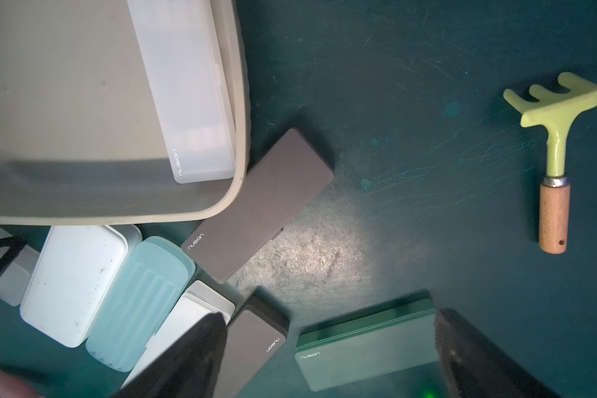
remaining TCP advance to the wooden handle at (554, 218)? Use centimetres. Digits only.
15.8
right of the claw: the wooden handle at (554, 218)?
yep
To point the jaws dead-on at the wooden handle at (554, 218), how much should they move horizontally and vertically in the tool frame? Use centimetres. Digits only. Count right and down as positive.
24.8, 4.2
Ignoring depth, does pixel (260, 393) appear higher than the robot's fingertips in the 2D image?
nope
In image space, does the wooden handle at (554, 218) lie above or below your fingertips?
above
